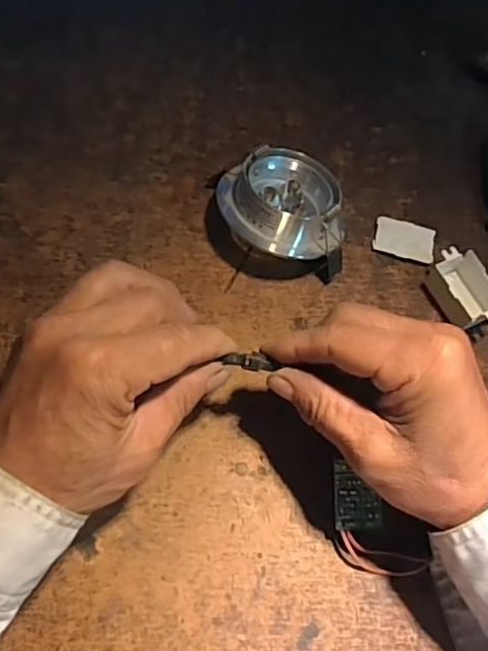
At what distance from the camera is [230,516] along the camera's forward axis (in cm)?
29.9

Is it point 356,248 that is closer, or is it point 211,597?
point 211,597

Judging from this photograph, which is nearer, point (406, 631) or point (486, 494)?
point (486, 494)

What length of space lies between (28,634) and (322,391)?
0.610 ft

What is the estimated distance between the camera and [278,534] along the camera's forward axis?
0.297 meters

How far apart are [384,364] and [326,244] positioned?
0.129m

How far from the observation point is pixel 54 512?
22.8cm

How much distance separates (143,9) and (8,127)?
0.141 m

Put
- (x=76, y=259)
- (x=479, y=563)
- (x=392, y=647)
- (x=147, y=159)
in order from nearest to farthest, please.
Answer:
1. (x=479, y=563)
2. (x=392, y=647)
3. (x=76, y=259)
4. (x=147, y=159)

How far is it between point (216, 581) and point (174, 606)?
24 mm

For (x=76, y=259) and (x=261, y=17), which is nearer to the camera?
(x=76, y=259)

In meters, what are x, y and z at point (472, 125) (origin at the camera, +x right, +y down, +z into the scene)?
(0.168, -0.147, 0.427)

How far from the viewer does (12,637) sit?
0.265m

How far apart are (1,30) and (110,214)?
0.177m

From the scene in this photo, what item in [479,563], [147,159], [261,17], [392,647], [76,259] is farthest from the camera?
[261,17]

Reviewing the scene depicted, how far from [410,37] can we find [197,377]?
0.353 m

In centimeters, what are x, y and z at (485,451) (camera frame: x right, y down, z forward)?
(10.4, 5.5, 24.2)

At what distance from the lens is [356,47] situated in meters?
0.450

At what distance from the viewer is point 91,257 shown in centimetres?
35.6

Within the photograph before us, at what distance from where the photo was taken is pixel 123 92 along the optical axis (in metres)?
0.411

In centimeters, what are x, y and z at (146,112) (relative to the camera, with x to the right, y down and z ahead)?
(-6.9, -14.8, 40.6)

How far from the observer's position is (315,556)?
29.4cm

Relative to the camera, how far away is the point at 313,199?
37.1 centimetres
